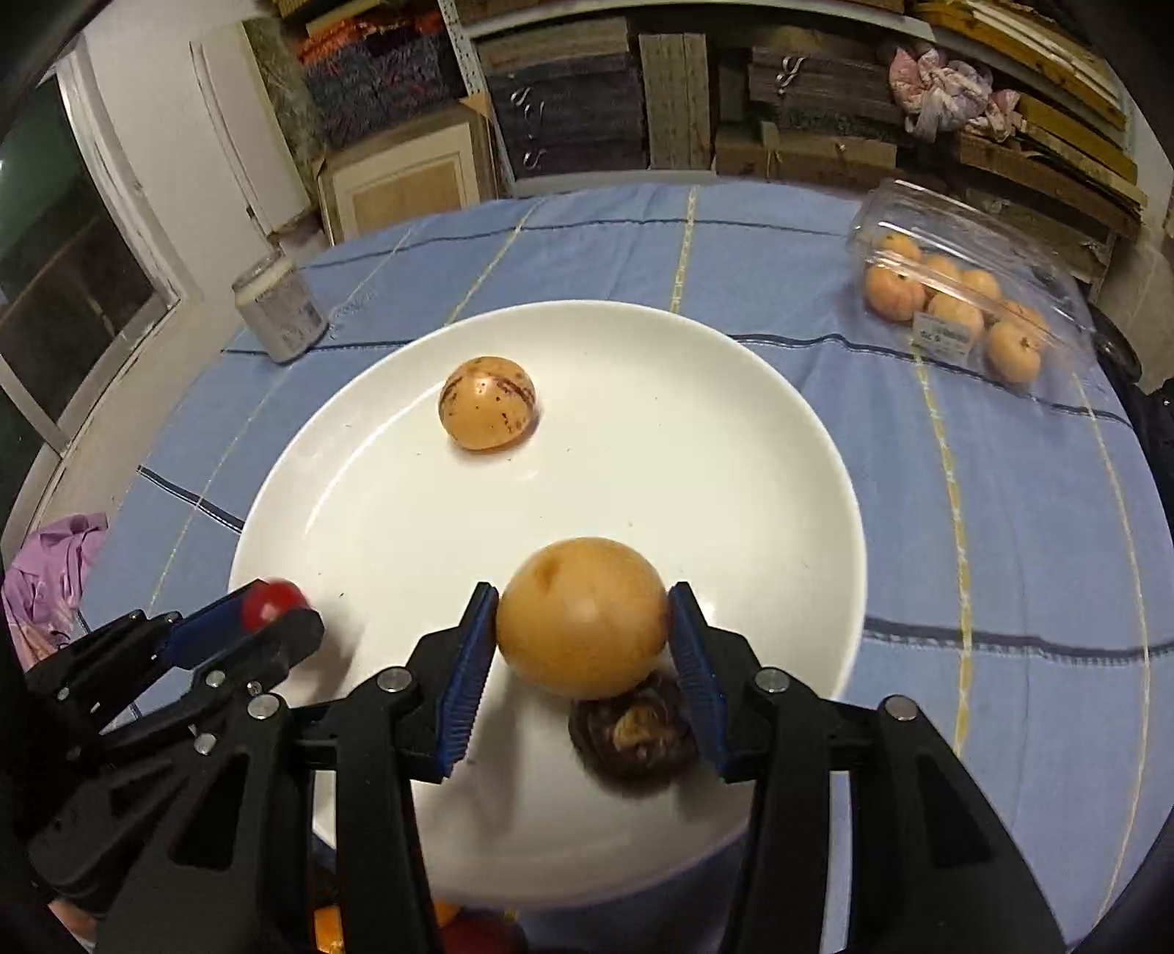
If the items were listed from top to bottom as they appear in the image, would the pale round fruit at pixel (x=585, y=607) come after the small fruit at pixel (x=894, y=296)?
yes
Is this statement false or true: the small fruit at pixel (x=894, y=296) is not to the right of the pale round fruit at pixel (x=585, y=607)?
false
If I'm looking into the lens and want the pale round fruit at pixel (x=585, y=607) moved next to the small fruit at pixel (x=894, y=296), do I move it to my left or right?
left
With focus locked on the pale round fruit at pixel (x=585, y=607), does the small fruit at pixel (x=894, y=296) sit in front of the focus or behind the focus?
behind the focus
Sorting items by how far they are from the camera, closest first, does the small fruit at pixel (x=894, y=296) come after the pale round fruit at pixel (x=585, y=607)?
yes
